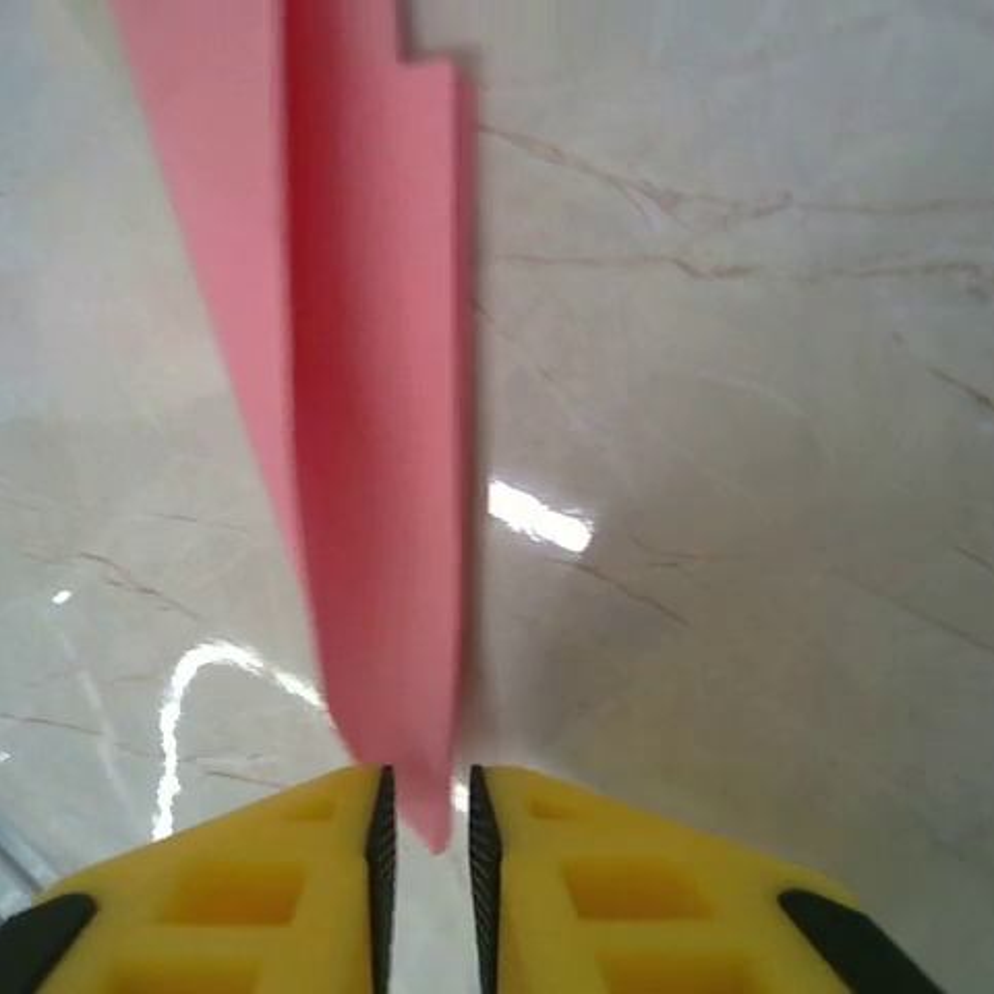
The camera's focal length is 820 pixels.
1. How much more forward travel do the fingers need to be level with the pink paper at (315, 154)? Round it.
About 4 cm.
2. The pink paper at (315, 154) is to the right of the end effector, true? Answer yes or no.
No.
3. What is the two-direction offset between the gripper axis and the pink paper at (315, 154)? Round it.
Left: 1 cm and up: 7 cm.
